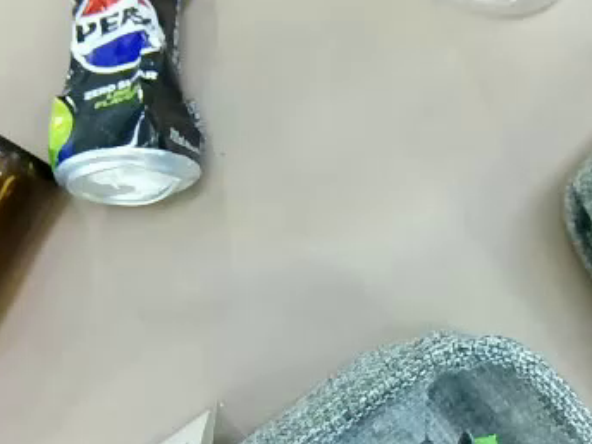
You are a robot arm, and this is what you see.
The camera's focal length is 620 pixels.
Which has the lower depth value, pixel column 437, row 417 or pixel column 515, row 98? pixel column 437, row 417
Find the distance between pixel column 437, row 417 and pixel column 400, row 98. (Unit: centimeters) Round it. about 13 centimetres
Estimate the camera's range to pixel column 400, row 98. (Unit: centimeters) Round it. about 26 centimetres
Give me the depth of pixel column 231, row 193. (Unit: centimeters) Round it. about 26 centimetres
